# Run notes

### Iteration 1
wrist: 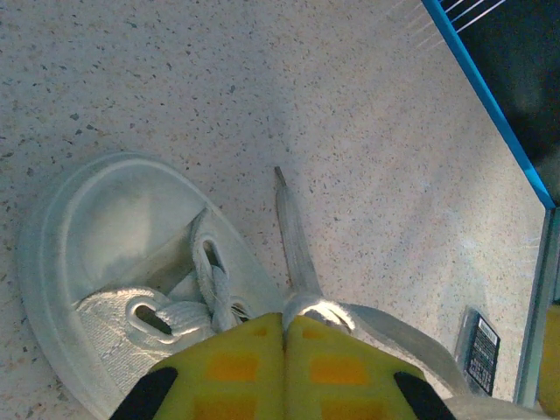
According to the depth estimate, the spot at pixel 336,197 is 28.5 centimeters from the camera.

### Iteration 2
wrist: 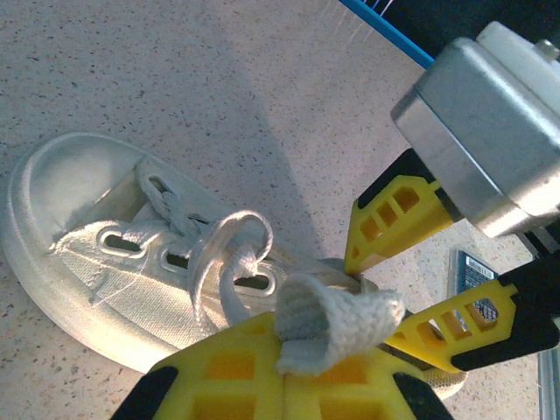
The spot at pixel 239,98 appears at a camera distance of 31.8 centimeters.
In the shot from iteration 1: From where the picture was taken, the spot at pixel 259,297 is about 16.7 centimeters away.
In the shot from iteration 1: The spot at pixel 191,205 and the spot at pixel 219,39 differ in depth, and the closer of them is the spot at pixel 191,205.
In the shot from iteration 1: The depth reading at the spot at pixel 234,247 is 16.6 centimeters.
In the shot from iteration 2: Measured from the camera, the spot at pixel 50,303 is 15.6 centimeters away.
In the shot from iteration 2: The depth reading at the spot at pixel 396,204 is 14.9 centimeters.
